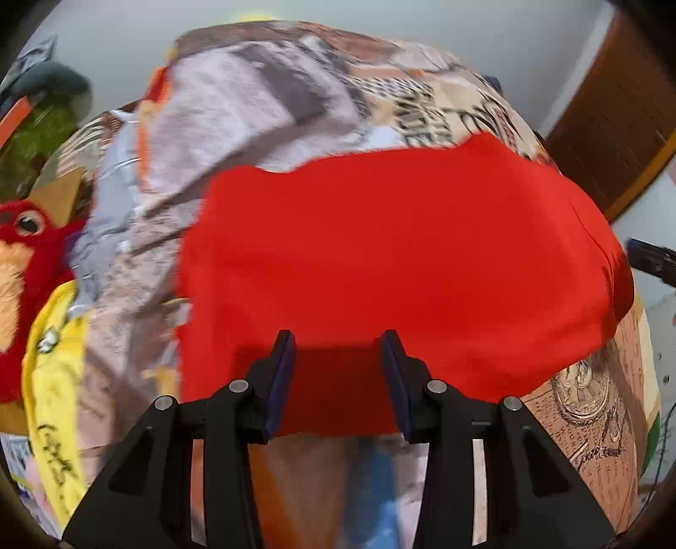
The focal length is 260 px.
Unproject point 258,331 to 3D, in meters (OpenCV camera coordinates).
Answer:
(-0.048, 0.036, 0.148)

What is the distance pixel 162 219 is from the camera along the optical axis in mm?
231

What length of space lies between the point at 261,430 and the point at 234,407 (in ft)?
0.035

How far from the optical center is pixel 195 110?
0.701 feet

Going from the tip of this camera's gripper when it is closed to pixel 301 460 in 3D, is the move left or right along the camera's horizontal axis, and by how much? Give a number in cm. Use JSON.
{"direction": "left", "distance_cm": 2.7}

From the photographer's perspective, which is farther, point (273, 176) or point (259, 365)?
point (273, 176)

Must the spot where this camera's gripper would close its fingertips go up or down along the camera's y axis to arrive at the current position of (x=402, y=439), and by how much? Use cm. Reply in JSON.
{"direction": "down", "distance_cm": 7.2}

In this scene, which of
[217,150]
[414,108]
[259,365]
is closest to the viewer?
[259,365]

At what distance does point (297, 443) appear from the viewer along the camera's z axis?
0.156 meters

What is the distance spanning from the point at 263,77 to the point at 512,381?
38.3cm

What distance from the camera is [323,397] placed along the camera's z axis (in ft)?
0.435

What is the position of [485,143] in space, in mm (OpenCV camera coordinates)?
(147, -128, 206)

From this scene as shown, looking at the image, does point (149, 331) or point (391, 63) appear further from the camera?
point (391, 63)

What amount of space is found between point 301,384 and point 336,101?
32.5 centimetres

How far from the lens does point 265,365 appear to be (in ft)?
0.290

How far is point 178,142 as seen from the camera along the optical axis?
21.7 cm

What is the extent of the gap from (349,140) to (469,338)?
0.265 metres

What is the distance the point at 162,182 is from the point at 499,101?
1.934 feet

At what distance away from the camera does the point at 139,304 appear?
0.192 meters

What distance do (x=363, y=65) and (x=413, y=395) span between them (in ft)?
1.562

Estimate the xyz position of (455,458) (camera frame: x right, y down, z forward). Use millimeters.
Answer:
(29, 46, 47)

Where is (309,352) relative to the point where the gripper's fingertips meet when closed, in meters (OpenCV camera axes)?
(-0.016, 0.010, 0.008)

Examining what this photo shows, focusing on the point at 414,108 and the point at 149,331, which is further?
the point at 414,108

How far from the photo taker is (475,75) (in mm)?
399

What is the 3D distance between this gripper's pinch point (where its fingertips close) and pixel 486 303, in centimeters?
9.8

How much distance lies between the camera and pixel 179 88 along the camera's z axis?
0.204 meters

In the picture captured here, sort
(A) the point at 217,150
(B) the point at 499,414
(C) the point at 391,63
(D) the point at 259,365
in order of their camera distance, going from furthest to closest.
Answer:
1. (C) the point at 391,63
2. (A) the point at 217,150
3. (D) the point at 259,365
4. (B) the point at 499,414
